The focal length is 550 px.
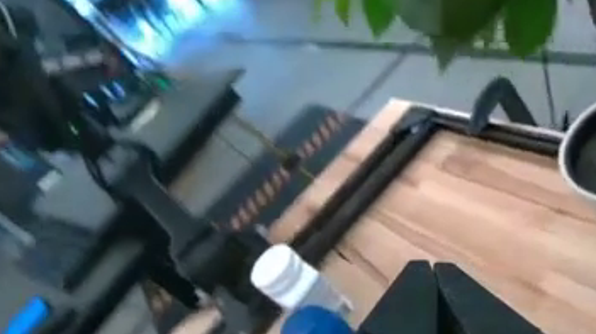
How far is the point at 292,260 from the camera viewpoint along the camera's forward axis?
1.407 feet

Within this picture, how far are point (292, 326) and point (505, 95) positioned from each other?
55.0 cm

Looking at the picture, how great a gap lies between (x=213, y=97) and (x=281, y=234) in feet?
1.416

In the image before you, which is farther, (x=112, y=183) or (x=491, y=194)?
(x=112, y=183)

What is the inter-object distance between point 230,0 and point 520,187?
479.4 centimetres

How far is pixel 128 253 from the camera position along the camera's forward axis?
112.7 cm

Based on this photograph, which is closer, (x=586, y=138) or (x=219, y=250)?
(x=586, y=138)

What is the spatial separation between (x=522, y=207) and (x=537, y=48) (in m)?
0.400

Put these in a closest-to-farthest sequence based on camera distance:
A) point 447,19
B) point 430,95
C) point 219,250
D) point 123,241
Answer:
point 447,19 → point 219,250 → point 123,241 → point 430,95

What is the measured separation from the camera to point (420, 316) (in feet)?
0.254

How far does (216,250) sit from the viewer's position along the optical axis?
73.9cm

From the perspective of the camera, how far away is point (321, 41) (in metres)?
4.083

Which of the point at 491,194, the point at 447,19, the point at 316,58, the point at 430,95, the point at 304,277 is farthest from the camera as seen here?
the point at 316,58

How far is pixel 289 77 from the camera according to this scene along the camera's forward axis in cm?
401.4

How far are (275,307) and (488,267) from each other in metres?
0.318

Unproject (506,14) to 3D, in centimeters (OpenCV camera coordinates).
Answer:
(9.6, -7.0, 24.4)

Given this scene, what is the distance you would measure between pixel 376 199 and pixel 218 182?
0.510 meters

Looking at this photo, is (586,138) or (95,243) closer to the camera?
(586,138)

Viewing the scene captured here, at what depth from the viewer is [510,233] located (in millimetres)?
601

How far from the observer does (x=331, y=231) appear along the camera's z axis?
2.695 feet

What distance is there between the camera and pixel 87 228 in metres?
1.160

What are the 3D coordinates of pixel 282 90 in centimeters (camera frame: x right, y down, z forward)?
(-8.7, -52.3, 389.4)

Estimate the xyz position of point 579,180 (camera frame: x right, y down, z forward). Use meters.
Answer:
(0.233, 0.011, 0.427)
